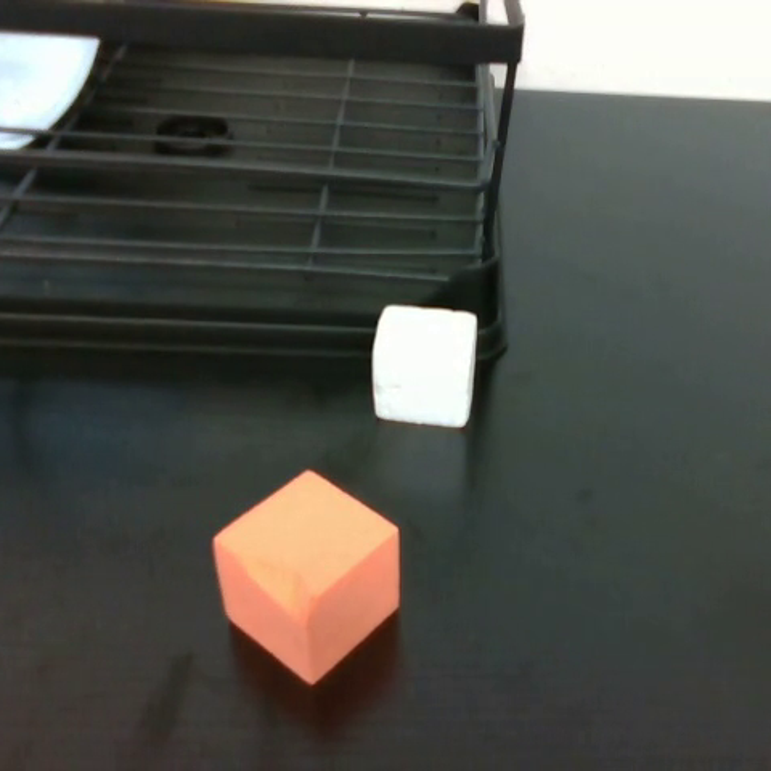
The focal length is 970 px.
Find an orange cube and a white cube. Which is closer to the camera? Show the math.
Orange cube: pixel (307, 572), depth ≈ 27.7 cm
White cube: pixel (426, 367), depth ≈ 38.1 cm
Depths: 27.7 < 38.1
Closer to the camera: orange cube
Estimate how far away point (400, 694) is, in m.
0.293
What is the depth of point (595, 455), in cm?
37.7
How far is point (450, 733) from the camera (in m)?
0.286
